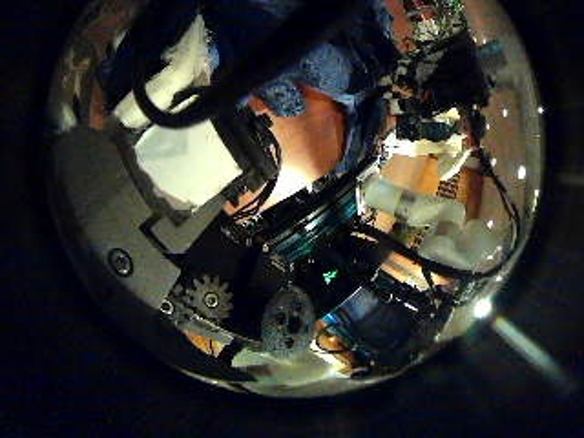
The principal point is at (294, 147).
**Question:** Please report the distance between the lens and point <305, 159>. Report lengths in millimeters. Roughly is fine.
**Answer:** Roughly 202mm

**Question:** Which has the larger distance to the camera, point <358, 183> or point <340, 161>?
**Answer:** Point <358, 183>

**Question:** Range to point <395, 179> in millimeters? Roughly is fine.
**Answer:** Roughly 2296mm

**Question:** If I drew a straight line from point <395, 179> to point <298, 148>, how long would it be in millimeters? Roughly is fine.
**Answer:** Roughly 2956mm

